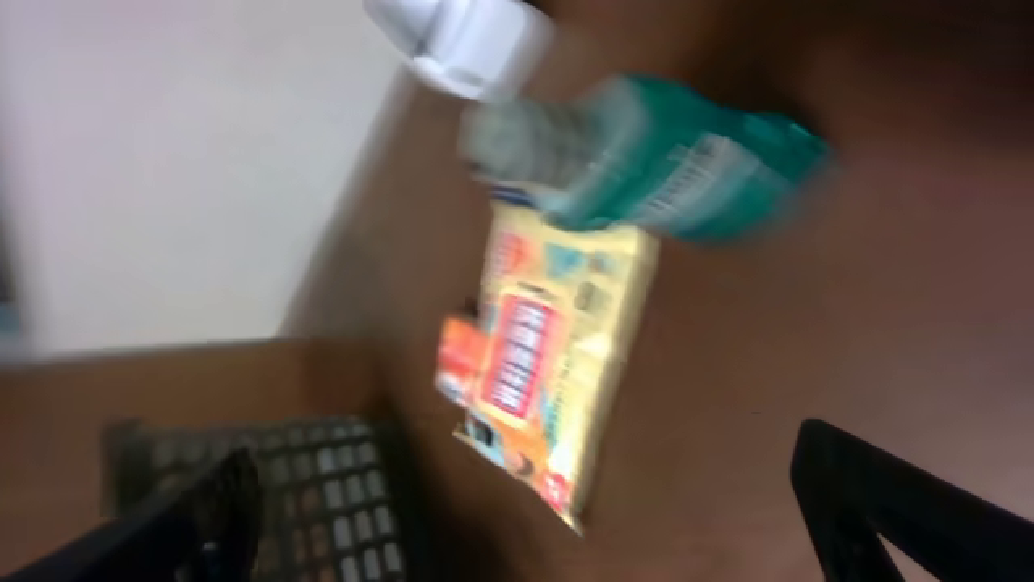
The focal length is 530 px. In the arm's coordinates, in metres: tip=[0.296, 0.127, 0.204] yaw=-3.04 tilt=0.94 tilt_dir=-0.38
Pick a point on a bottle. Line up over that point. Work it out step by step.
Bottle: pixel (684, 167)
Where the gripper would land: (892, 355)
Offset right in the image: about -0.043 m
Offset up in the image: about 0.077 m
Image right, in the arm's axes = (cos(yaw), sin(yaw)) = (cos(-3.04), sin(-3.04)) = (-0.995, -0.101)
Image up, in the arm's axes = (-sin(yaw), cos(yaw)) = (0.101, -0.995)
Move = offset right * image right + offset up * image up = -0.043 * (-0.995, -0.101) + 0.077 * (0.101, -0.995) = (0.051, -0.072) m
Target = tip + move = (0.296, 0.127) + (0.051, -0.072) = (0.347, 0.055) m
Distance to move = sqrt(0.051^2 + (-0.072)^2) = 0.088 m
Lined up before moving (within 0.02 m)? 0.088 >= 0.02, so no
